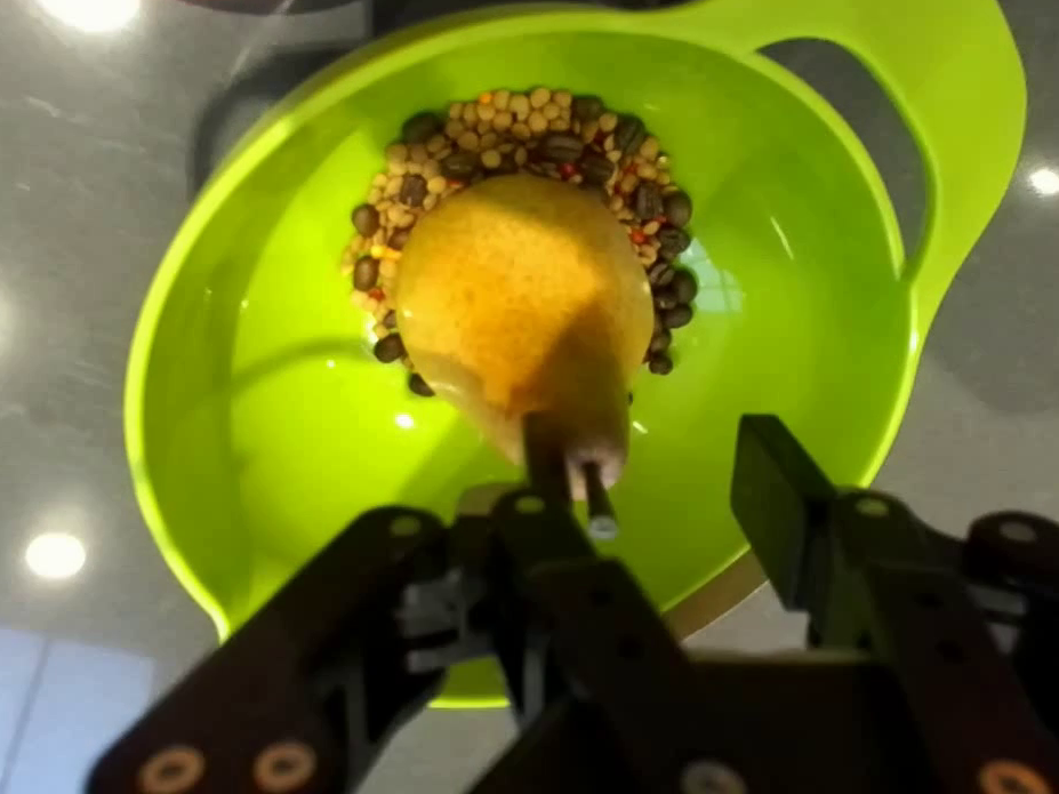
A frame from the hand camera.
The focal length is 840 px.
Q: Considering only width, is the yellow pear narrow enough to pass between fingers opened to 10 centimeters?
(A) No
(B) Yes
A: B
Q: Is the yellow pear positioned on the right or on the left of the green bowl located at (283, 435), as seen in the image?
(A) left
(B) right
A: B
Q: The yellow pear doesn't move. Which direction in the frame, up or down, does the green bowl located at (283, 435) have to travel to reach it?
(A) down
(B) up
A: B
